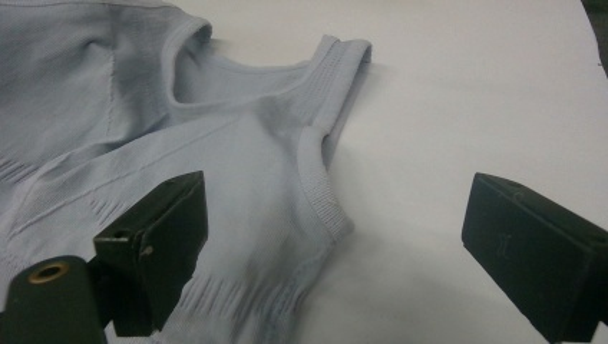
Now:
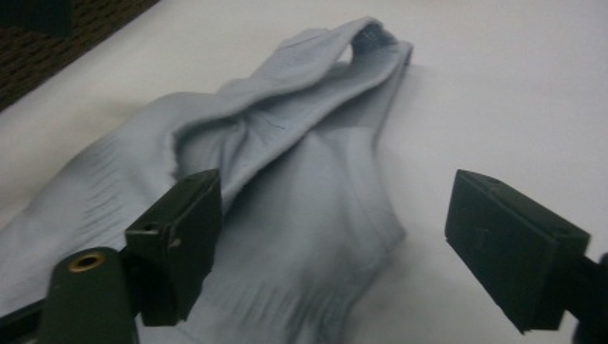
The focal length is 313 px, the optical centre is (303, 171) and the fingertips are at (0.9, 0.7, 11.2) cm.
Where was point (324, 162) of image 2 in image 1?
[274, 159]
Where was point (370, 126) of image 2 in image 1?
[324, 125]
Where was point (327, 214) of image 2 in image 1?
[274, 206]
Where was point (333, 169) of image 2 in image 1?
[283, 165]
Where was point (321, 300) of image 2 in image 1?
[269, 290]
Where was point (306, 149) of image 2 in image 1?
[257, 144]
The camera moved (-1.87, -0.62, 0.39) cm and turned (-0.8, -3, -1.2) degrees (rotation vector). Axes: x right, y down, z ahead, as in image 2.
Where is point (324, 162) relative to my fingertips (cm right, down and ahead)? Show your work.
In image 1: (274, 159)
Lens distortion: small
Corrected for the turn = (274, 159) rotated by (0.8, 3, 1.2) degrees = (291, 154)
Shift in x = 291 - 324 = -33 px
Pixels from centre = 291 - 303 = -12 px
Depth = (focal length × move right - pixels from centre × move ahead) / shift = (313 × (-1.87) - (-12) × 0.39) / (-33) = (-585.31 - (-4.68)) / (-33) = -580.63 / (-33) = 17.6 cm
Right of the camera = (x - centre x) × depth / focal length = (324 - 303) × 17.6 / 313 = 1.2 cm
Down from the camera = (y - centre y) × depth / focal length = (162 - 171) × 17.6 / 313 = -0.5 cm
From the fingertips = (right, down, depth) - fingertips = (1.2, -0.5, 17.6) - (0.9, 0.7, 11.2) = (0.3, -1.2, 6.4) cm
Is that point where the fingertips would close? no
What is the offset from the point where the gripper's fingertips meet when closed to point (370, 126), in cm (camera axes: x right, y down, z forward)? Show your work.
In image 1: (324, 125)
Lens distortion: small
Corrected for the turn = (324, 125) rotated by (0.8, 3, 1.2) degrees = (342, 121)
Shift in x = 342 - 370 = -28 px
Pixels from centre = 342 - 303 = 39 px
Depth = (focal length × move right - pixels from centre × move ahead) / shift = (313 × (-1.87) - 39 × 0.39) / (-28) = (-585.31 - 15.21) / (-28) = -600.52 / (-28) = 21.4 cm
Right of the camera = (x - centre x) × depth / focal length = (370 - 303) × 21.4 / 313 = 4.6 cm
Down from the camera = (y - centre y) × depth / focal length = (126 - 171) × 21.4 / 313 = -3.1 cm
From the fingertips = (right, down, depth) - fingertips = (4.6, -3.1, 21.4) - (0.9, 0.7, 11.2) = (3.7, -3.8, 10.2) cm
Is that point where the fingertips would close? no
